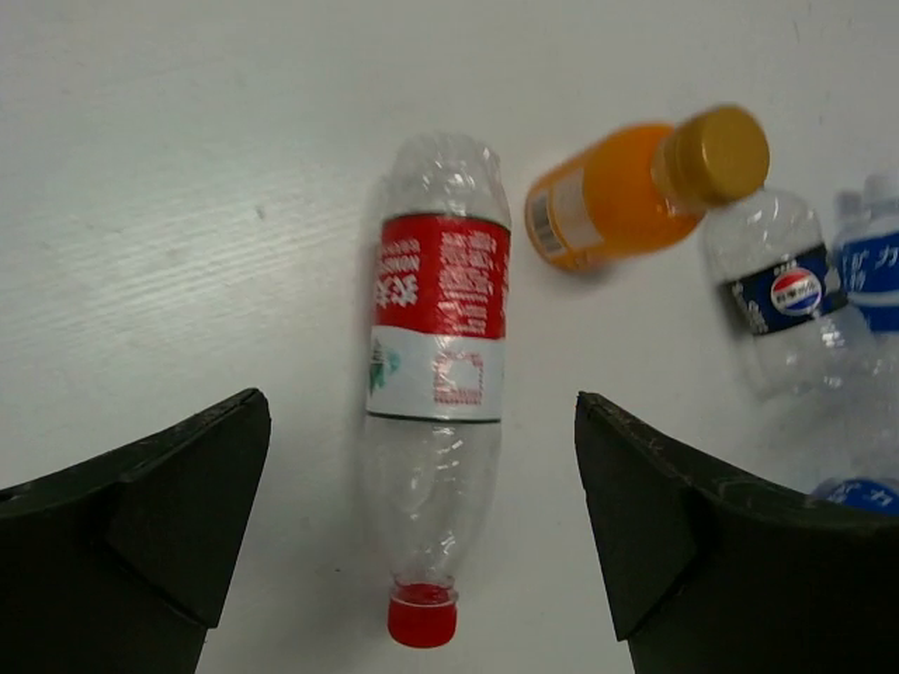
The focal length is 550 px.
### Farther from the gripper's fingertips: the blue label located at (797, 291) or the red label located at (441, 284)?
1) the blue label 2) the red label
1

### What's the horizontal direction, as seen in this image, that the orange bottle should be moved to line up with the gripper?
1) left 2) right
1

